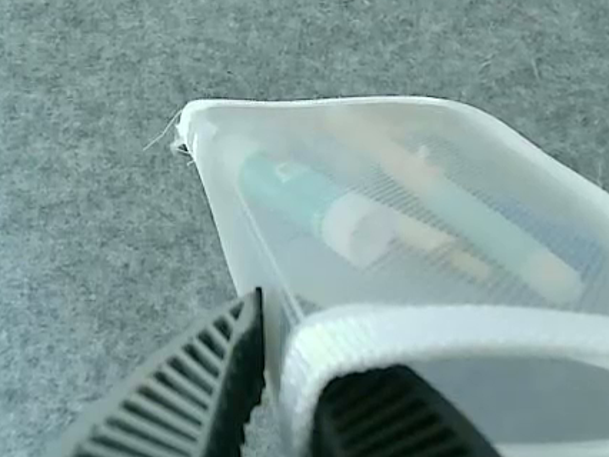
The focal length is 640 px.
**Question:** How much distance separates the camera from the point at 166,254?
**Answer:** 30.0 cm

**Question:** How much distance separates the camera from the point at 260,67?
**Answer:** 34.6 cm

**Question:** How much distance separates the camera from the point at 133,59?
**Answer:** 34.4 cm

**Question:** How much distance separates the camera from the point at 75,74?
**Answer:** 33.8 cm

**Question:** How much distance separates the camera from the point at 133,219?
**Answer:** 30.7 cm

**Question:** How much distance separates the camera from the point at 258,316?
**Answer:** 13.3 cm

